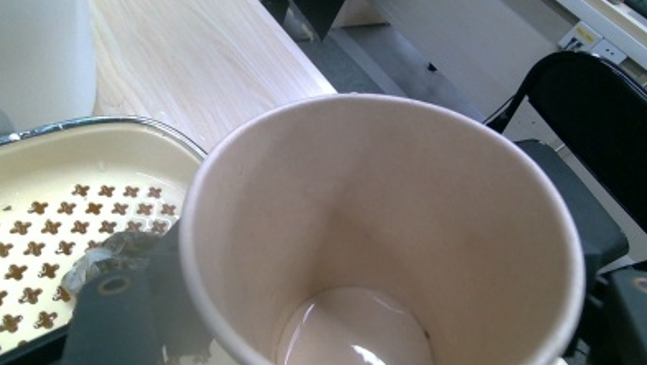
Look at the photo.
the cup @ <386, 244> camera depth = 5.5 in
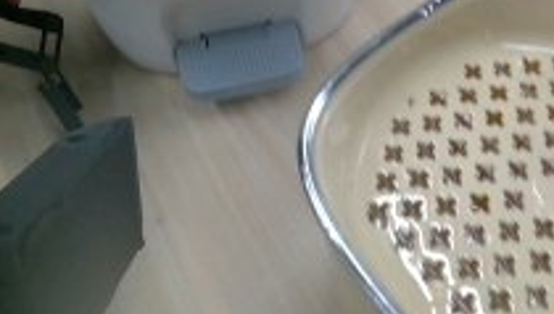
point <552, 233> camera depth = 7.1 in
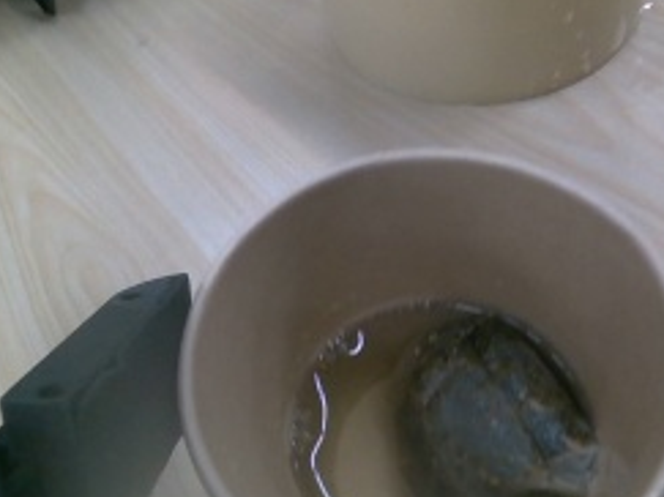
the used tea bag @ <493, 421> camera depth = 4.7 in
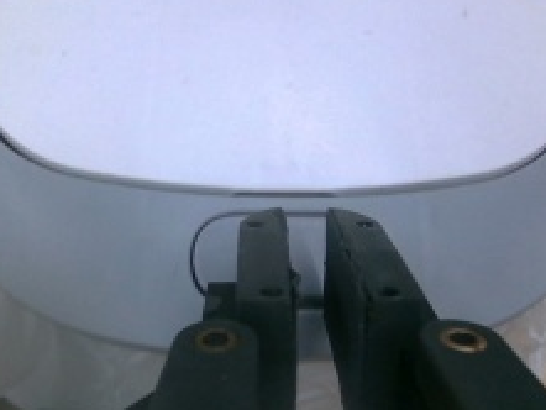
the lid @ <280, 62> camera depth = 5.1 in
